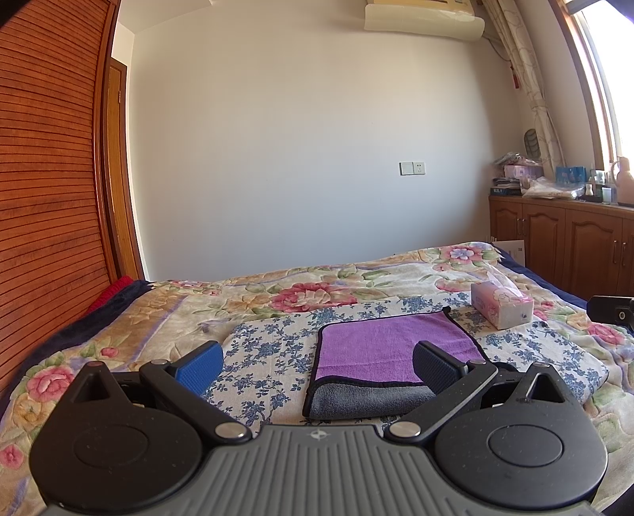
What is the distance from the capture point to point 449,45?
153.5 centimetres

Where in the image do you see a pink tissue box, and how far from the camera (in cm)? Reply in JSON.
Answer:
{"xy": [501, 305], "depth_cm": 49.8}

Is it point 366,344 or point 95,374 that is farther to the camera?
point 366,344

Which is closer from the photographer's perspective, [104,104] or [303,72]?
[104,104]

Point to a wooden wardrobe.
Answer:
(51, 158)

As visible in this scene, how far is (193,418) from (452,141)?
7.047 ft

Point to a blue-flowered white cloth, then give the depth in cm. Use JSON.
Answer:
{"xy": [273, 349], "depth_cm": 57.4}

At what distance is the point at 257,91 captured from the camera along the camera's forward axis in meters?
1.634

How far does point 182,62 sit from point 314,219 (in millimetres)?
1540

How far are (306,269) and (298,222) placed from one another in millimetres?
779

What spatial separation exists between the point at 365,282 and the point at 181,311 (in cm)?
61.4

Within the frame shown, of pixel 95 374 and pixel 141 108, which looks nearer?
pixel 95 374

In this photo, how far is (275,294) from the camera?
97.7cm

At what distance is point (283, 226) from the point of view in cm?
187.2

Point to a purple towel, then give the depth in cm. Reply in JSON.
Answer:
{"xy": [380, 349], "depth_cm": 51.4}

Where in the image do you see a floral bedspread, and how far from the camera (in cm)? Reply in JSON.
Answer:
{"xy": [300, 293], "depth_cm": 95.6}

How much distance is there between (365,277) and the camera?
104.0 centimetres

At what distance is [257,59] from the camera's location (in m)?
1.568

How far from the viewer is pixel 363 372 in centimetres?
45.0

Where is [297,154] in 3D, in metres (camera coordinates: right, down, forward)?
(-0.145, -0.762, 1.758)

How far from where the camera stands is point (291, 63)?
1.587 metres

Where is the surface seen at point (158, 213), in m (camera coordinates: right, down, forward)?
(-1.135, -0.432, 1.818)
